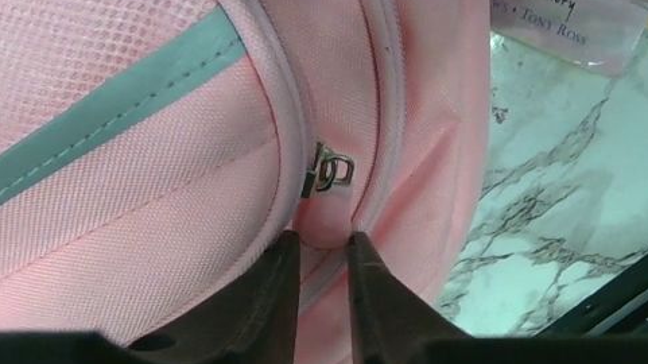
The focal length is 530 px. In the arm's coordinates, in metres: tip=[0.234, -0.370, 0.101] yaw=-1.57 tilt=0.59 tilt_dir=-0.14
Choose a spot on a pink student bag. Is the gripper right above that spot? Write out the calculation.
Pink student bag: pixel (124, 124)
Going straight down, the gripper lands at: (323, 238)
Gap right in the image: about -0.040 m
Gap up in the image: about 0.040 m
Image right, in the arm's axes = (cos(yaw), sin(yaw)) = (cos(-1.57), sin(-1.57)) = (0.001, -1.000)
Image up, in the arm's axes = (-sin(yaw), cos(yaw)) = (1.000, 0.001)
Move = gap right * image right + gap up * image up = -0.040 * (0.001, -1.000) + 0.040 * (1.000, 0.001) = (0.040, 0.040) m
New position = tip + move = (0.234, -0.370) + (0.040, 0.040) = (0.274, -0.330) m
Length of the move = sqrt(0.040^2 + 0.040^2) = 0.057 m
Lined up (within 0.02 m)? 0.057 >= 0.02, so no
